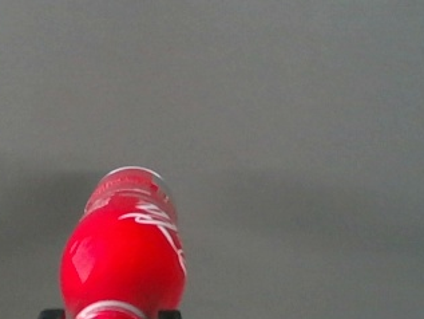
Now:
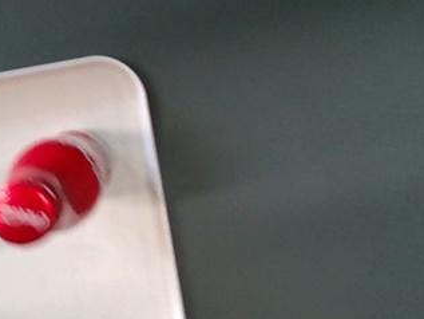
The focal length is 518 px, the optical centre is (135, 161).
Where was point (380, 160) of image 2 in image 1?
out of view
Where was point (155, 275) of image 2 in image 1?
out of view
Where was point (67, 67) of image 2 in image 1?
out of view
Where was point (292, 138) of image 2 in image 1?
out of view
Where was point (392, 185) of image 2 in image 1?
out of view
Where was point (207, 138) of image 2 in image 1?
out of view
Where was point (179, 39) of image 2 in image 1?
out of view
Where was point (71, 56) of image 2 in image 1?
out of view
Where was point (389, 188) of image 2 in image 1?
out of view
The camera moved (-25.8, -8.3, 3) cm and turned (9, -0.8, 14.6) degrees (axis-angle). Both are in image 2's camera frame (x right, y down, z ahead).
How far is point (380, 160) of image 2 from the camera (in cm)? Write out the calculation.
In image 1: out of view, so can't triangulate
Depth by eye ~ 39.0 cm
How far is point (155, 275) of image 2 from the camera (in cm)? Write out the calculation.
In image 1: out of view, so can't triangulate
Depth by eye ~ 39.4 cm
